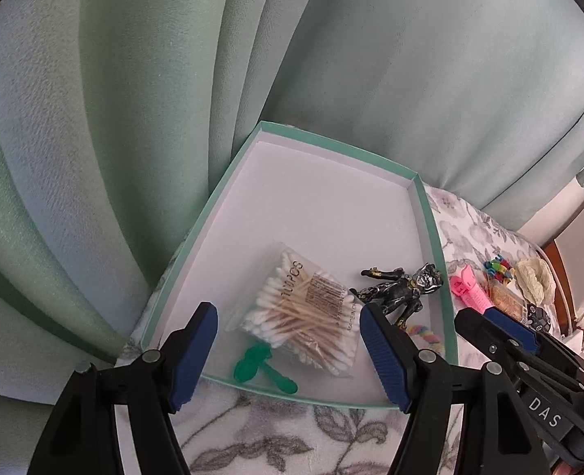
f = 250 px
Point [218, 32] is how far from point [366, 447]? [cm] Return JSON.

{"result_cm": 29.7}

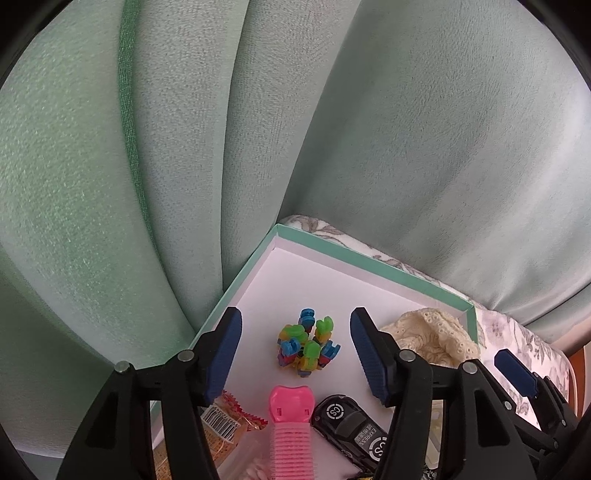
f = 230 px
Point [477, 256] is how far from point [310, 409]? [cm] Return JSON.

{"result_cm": 20.3}

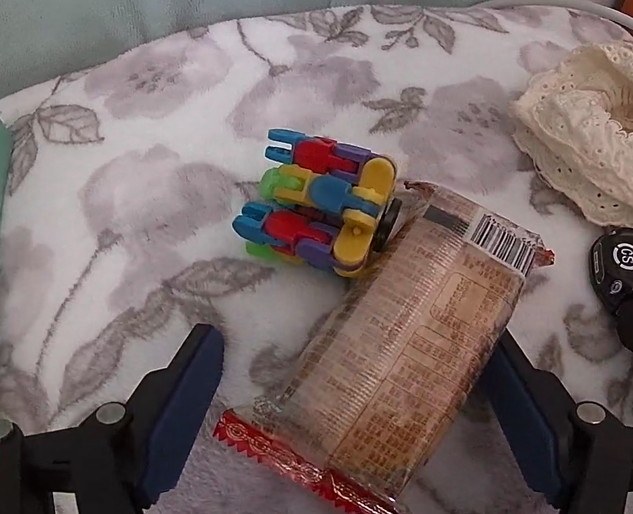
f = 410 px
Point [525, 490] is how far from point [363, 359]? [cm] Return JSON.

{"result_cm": 6.6}

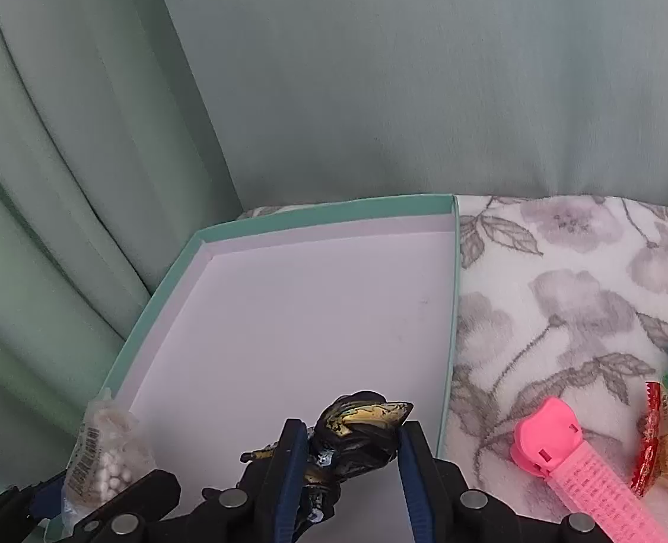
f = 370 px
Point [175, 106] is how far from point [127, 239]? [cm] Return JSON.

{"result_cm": 11.9}

